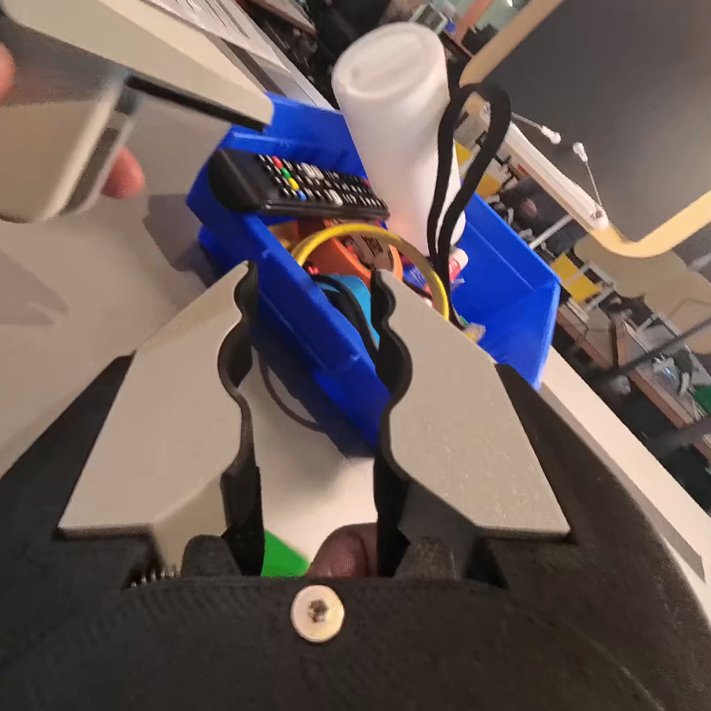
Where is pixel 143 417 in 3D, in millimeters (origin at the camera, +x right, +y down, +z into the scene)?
(-39, 11, 77)

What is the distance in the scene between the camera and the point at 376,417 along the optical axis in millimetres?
243

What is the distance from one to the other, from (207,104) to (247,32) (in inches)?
27.92

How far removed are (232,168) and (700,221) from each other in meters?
0.530

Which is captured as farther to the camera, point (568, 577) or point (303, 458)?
point (303, 458)

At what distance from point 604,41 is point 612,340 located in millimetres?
1553

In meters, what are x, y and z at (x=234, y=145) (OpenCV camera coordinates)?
(-0.071, -0.121, 0.235)

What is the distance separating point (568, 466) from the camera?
7.8cm

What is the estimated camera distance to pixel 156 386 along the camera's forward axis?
0.083 metres

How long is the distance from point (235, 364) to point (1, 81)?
80mm

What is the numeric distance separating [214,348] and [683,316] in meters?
2.170

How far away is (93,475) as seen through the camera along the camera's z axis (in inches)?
2.64

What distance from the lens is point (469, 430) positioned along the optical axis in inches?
3.24

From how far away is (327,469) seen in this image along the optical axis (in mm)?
241

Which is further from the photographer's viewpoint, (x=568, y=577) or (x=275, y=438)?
(x=275, y=438)

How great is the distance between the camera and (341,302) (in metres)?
0.245

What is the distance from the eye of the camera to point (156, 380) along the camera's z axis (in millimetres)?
84

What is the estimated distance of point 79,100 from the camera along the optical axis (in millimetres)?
93

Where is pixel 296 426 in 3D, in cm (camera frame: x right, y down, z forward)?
(-3.5, 3.9, 24.5)

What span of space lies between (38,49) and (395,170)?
0.824 ft
